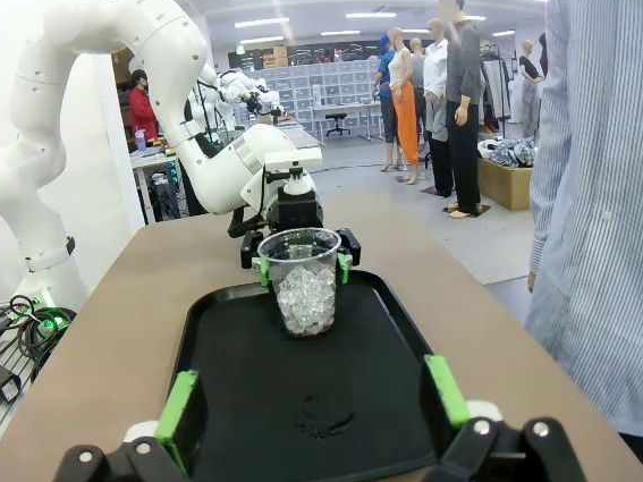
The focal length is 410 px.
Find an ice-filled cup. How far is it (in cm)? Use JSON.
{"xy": [306, 304], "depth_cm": 42.7}
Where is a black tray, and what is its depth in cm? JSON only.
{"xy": [311, 414], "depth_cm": 33.4}
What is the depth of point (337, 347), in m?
0.417
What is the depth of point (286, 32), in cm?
525.8
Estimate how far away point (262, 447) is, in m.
0.309
